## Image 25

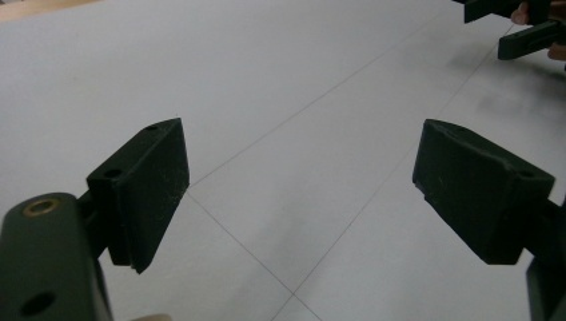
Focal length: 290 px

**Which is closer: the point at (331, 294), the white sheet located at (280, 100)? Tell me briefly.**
The point at (331, 294), it seems.

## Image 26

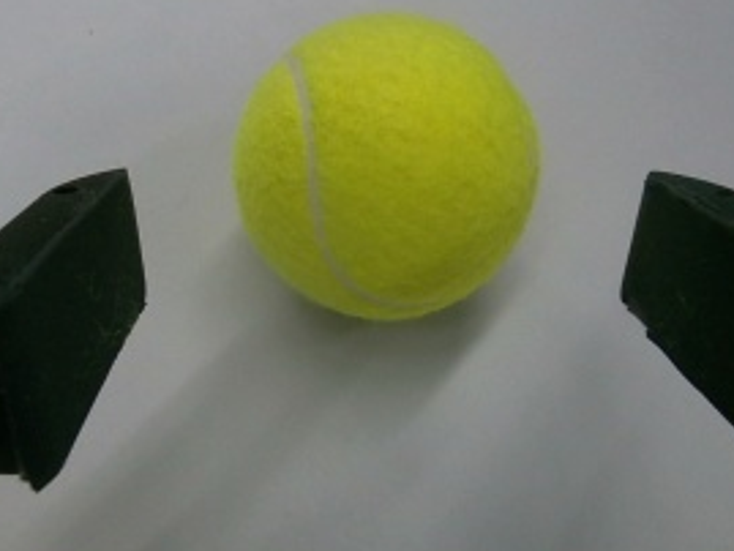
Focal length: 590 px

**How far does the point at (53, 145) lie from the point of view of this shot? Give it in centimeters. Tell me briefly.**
Depth: 16.4 centimetres.

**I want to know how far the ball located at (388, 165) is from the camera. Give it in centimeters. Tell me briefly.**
10.5 centimetres, roughly.

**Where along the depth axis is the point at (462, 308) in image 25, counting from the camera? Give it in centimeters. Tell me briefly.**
It's roughly 16.0 centimetres from the lens.

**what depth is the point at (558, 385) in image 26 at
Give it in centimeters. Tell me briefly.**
It's about 15.3 centimetres away.

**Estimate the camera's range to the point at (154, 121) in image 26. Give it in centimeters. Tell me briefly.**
It's about 17.2 centimetres away.

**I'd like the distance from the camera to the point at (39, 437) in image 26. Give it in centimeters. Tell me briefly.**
Somewhere near 7.1 centimetres.

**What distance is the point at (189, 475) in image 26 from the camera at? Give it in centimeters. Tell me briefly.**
About 13.0 centimetres from the camera.

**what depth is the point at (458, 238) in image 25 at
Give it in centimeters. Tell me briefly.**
18.9 centimetres, roughly.

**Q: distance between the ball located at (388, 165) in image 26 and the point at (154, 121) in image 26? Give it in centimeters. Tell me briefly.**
About 9.9 centimetres.

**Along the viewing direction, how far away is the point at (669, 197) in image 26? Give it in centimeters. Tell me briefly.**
9.0 centimetres.

